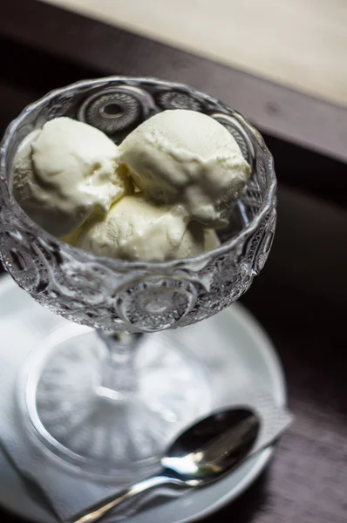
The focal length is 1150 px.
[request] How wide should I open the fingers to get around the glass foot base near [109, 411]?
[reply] The real width of the glass foot base near [109, 411] is roughly 81 mm.
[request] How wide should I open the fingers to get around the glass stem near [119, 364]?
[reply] The real width of the glass stem near [119, 364] is roughly 13 mm.
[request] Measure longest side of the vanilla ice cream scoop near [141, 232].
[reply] The estimated length of the vanilla ice cream scoop near [141, 232] is 46 mm.
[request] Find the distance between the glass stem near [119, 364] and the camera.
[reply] The glass stem near [119, 364] lies at roughly 502 mm from the camera.
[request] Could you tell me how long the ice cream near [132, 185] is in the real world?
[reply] Judging from the image, the ice cream near [132, 185] is about 84 mm long.
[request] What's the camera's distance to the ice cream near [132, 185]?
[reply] The camera is separated from the ice cream near [132, 185] by 432 mm.
